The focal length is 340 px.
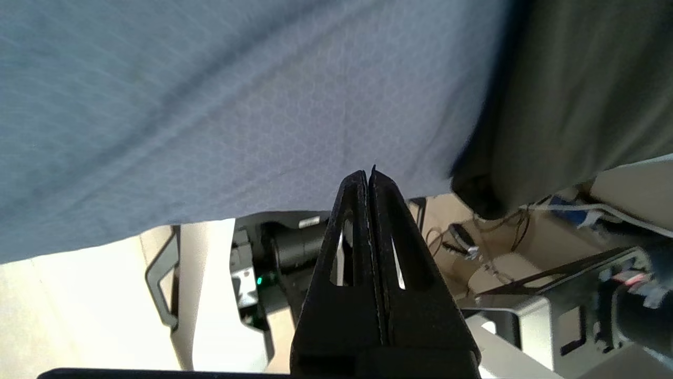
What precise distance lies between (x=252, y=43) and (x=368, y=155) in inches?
3.82

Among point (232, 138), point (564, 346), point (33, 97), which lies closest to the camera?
point (33, 97)

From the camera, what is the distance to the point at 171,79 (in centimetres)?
14.2

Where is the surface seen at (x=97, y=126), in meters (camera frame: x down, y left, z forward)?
(-0.028, 0.097, 0.139)

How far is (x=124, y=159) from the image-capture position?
0.499 feet

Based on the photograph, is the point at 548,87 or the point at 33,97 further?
the point at 548,87

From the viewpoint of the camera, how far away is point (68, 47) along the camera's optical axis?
0.399ft

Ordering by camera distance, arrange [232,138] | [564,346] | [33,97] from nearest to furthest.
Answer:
[33,97] → [232,138] → [564,346]

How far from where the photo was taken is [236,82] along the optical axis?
0.15 m

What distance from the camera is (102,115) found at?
0.451 feet

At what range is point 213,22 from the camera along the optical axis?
139mm

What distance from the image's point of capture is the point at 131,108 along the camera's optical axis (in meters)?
0.14

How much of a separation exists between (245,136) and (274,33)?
50mm

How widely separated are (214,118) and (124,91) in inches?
1.44

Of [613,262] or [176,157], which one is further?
[613,262]

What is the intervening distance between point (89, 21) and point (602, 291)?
57.6 centimetres

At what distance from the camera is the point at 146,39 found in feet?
0.43

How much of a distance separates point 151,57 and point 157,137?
3.5 centimetres

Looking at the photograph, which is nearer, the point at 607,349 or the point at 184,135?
the point at 184,135

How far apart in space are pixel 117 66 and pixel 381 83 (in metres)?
0.12

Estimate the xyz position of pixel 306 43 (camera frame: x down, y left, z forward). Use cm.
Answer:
(-7.1, 1.4, 16.2)

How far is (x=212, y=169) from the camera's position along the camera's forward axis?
0.577ft

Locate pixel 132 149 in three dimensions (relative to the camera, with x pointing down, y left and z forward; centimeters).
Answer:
(-2.0, 9.0, 15.1)
